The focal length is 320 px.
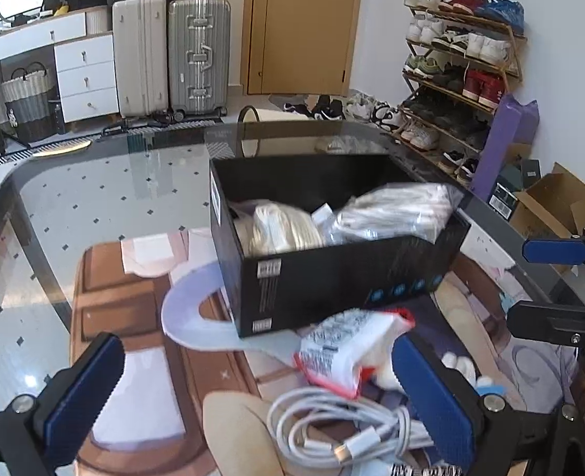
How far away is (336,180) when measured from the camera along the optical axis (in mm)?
293

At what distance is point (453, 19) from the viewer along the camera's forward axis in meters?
1.226

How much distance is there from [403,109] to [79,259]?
1.902 meters

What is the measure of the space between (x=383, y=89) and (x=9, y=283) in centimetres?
249.5

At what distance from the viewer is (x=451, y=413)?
0.222 feet

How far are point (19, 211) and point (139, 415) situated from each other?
1.050ft

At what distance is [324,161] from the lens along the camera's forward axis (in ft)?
0.911

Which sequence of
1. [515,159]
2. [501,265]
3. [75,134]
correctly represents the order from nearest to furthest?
[501,265]
[515,159]
[75,134]

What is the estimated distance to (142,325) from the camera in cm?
19.9

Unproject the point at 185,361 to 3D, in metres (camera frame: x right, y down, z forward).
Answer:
(-0.066, 0.079, 0.184)

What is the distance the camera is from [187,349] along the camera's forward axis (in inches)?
7.53

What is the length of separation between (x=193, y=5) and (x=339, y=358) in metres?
1.814

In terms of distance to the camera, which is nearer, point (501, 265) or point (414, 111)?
point (501, 265)

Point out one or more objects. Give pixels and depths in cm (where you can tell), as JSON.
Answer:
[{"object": "coiled white cable", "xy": [344, 431]}, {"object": "red-and-white packet", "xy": [339, 348], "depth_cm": 17.1}, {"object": "shoe rack", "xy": [459, 67], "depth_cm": 138.4}, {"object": "coiled cream rope", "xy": [282, 228]}, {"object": "glass table", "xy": [16, 228]}, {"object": "black box", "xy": [344, 280], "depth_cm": 19.9}]

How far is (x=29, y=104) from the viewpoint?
125.8cm

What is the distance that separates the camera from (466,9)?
1.071 meters

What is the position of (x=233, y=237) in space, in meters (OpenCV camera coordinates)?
(-0.032, 0.000, 0.170)

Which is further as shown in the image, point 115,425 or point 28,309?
point 28,309
